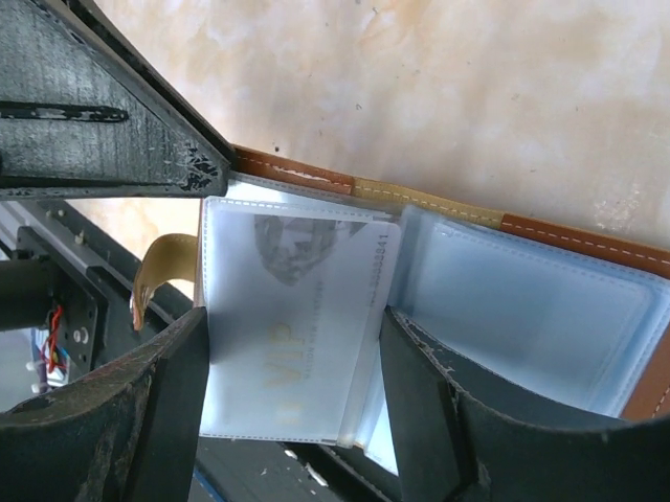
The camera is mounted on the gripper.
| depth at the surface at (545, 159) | 15.1 cm |
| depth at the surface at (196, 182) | 13.2 cm |
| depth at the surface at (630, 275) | 11.5 cm |
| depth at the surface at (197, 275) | 13.7 cm |
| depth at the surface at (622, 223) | 13.9 cm |
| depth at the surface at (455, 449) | 7.7 cm |
